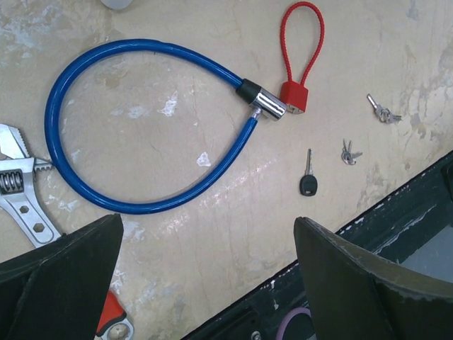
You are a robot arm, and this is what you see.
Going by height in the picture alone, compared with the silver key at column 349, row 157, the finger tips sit lower.
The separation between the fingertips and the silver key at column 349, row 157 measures 35.0cm.
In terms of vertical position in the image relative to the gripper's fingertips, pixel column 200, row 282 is further down.
